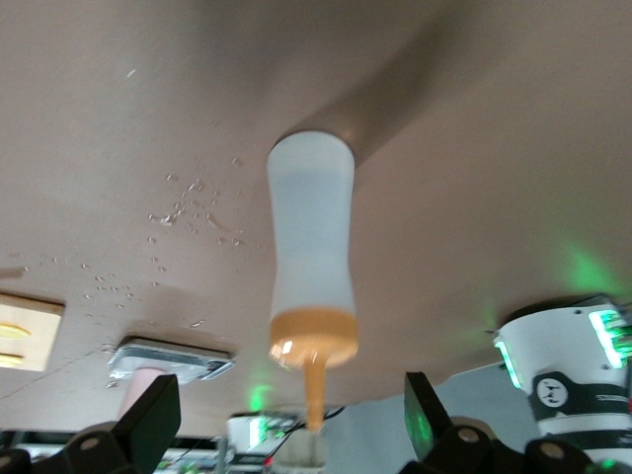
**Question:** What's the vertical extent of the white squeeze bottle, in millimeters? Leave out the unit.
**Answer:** 183

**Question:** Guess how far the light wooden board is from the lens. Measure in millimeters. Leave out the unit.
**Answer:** 537

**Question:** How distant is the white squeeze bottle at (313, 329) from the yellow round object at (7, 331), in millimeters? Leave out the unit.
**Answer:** 579

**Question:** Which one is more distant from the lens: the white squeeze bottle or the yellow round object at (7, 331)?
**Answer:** yellow round object

